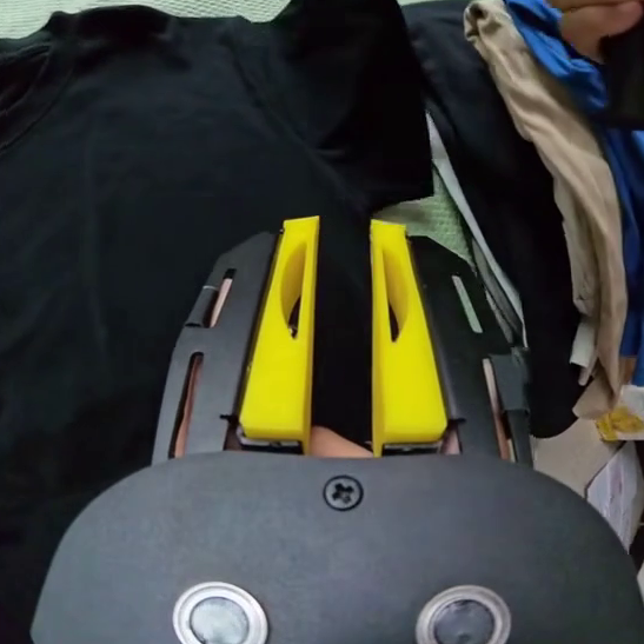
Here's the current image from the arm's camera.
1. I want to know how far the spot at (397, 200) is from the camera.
Depth: 20.0 cm.
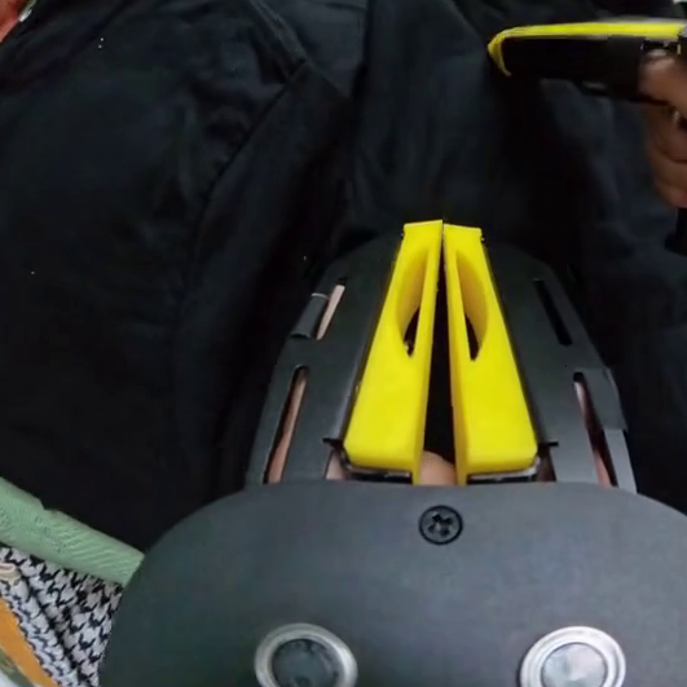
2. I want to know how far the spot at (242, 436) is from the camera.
Depth: 17.9 cm.
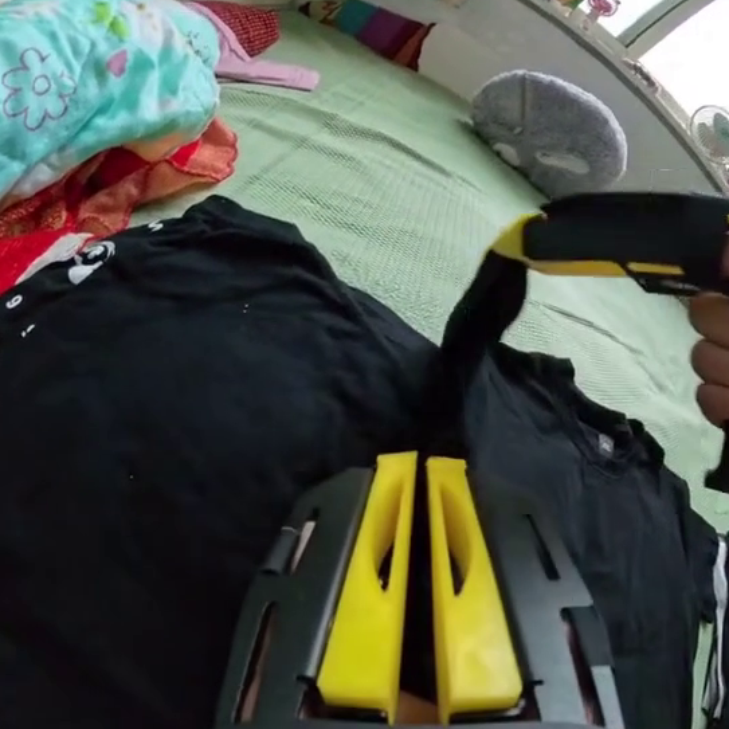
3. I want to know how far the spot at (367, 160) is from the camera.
Depth: 49.0 cm.
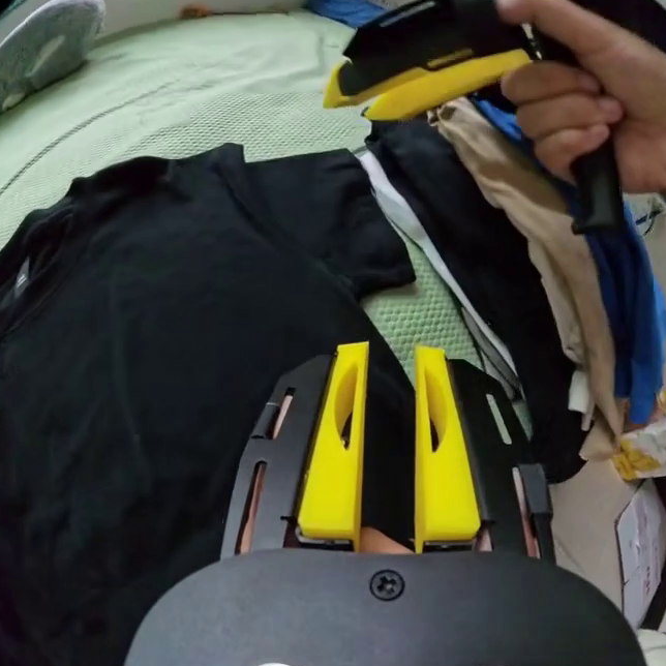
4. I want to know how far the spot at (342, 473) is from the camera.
Depth: 7.2 cm.
